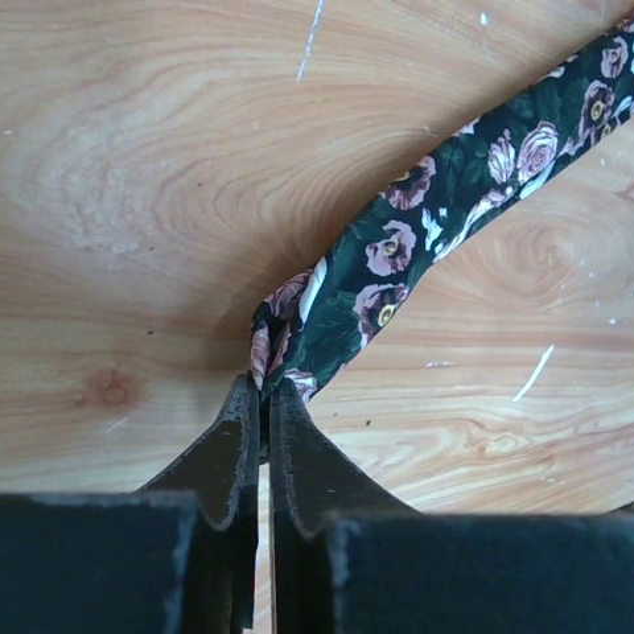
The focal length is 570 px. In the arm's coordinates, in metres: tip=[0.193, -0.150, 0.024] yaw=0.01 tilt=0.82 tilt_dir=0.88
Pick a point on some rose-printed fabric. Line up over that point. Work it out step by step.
Rose-printed fabric: pixel (333, 307)
Spot straight below the gripper: (229, 367)
Offset right in the picture ≈ 0.022 m
Offset up in the picture ≈ 0.019 m
Picture right, in the arm's axes = (cos(yaw), sin(yaw)) = (cos(0.01), sin(0.01)) = (1.000, 0.010)
Picture up, in the arm's axes = (-sin(yaw), cos(yaw)) = (-0.010, 1.000)
Move = offset right × picture right + offset up × picture up = 0.022 × (1.000, 0.010) + 0.019 × (-0.010, 1.000) = (0.022, 0.019) m
Target = tip + move = (0.193, -0.150) + (0.022, 0.019) = (0.215, -0.131) m
Distance to move = √(0.022² + 0.019²) = 0.029 m
Lined up to begin with (within 0.02 m)? 0.029 ≥ 0.02, so no
